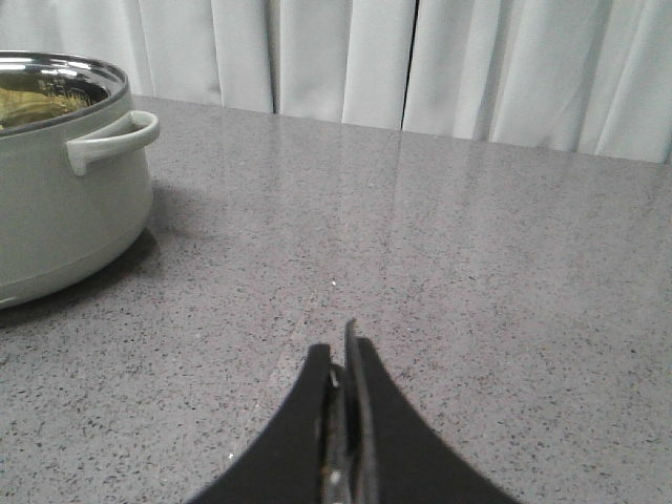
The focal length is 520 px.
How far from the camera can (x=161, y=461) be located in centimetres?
28.0

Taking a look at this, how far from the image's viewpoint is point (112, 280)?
1.365 feet

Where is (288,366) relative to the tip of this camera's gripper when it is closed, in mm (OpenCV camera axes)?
(-33, 53, 228)

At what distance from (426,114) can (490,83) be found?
0.314 ft

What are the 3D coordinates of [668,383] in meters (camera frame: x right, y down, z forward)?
(0.225, 0.096, 0.349)

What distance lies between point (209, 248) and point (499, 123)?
0.472 meters

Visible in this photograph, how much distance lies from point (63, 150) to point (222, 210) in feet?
0.660

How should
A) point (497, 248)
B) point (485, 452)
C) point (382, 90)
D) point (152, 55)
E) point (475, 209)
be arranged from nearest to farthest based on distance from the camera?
point (485, 452) < point (497, 248) < point (475, 209) < point (382, 90) < point (152, 55)

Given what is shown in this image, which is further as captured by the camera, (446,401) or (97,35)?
(97,35)

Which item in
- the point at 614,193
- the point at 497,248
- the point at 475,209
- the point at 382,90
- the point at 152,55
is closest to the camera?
the point at 497,248

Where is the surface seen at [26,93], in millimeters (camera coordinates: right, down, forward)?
(-278, -133, 474)

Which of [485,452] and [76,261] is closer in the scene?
[485,452]

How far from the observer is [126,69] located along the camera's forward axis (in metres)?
0.836

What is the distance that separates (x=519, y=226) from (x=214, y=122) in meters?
0.456

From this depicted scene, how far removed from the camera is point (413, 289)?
0.426 m

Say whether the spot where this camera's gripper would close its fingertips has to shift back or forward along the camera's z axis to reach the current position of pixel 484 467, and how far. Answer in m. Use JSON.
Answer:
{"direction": "forward", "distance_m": 0.170}

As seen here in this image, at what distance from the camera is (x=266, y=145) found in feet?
2.265

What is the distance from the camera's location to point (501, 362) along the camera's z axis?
358 millimetres

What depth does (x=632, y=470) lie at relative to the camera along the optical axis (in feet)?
0.948

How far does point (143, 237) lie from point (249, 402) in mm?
223

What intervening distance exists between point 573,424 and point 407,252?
0.670 ft

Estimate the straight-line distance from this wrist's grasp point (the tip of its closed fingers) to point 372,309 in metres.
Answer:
0.287

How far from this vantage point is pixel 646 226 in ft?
1.793

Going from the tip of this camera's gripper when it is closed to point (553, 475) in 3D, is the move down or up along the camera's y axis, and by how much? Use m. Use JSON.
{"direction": "down", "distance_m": 0.096}

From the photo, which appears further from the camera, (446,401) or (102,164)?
(102,164)

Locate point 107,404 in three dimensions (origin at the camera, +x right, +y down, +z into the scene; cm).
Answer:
(-13.4, 9.8, 31.0)

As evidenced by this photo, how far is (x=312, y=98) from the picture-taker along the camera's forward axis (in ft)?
2.588
